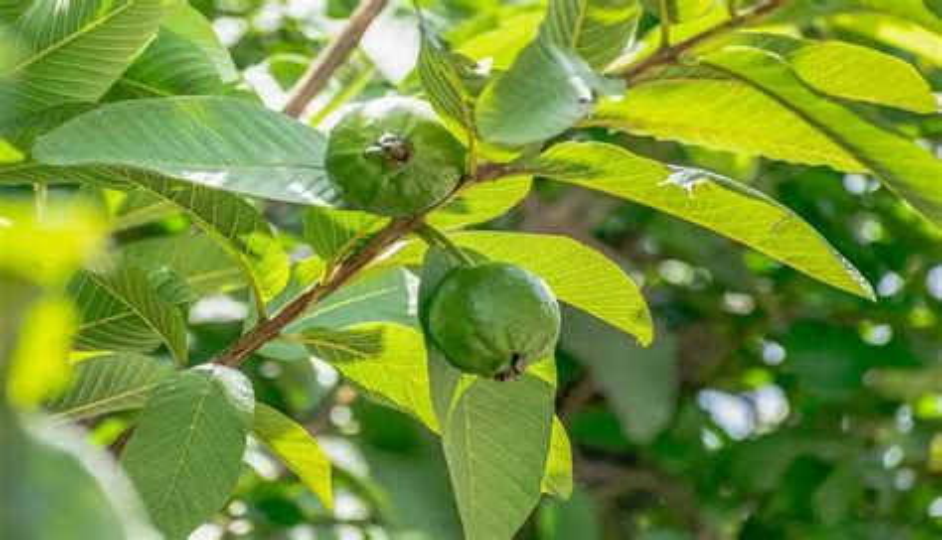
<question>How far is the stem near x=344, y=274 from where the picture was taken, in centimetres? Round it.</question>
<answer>Roughly 98 centimetres</answer>
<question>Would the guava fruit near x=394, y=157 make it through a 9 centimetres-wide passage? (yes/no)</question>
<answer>Yes</answer>
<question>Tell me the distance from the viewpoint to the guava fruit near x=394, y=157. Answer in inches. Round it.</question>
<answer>Roughly 35 inches</answer>
